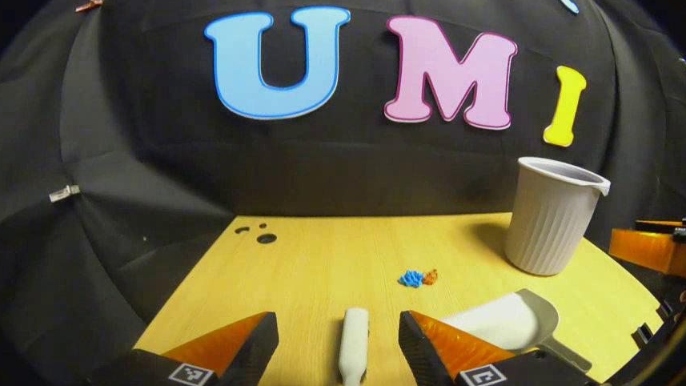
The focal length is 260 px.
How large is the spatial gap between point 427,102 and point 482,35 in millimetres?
254

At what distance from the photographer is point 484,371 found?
60 millimetres

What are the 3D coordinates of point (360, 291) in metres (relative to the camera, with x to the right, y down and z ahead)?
(0.034, 0.209, 0.449)

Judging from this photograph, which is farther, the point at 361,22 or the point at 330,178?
the point at 330,178

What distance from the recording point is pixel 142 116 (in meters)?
0.486

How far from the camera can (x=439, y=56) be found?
0.474 metres

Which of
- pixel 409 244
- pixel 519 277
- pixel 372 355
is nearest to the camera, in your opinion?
pixel 372 355

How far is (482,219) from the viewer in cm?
68.2

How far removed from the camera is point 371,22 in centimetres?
43.5

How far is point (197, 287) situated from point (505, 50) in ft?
3.044

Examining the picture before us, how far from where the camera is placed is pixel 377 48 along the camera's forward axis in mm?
469

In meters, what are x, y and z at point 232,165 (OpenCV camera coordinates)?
(-0.274, -0.080, 0.592)

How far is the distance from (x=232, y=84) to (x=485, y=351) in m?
0.611

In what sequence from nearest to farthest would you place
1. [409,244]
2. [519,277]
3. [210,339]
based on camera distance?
[210,339]
[519,277]
[409,244]

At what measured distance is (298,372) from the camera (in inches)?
10.67

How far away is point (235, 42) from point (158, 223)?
577 mm

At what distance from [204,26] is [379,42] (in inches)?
15.81

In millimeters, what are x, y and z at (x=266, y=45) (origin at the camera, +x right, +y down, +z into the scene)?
(-160, -359, 444)

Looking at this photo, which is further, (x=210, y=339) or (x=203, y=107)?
(x=203, y=107)

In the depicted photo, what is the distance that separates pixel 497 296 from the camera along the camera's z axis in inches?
15.46

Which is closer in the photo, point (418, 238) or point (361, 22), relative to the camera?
point (361, 22)

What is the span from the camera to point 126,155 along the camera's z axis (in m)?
0.497

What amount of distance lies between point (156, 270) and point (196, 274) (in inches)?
7.70
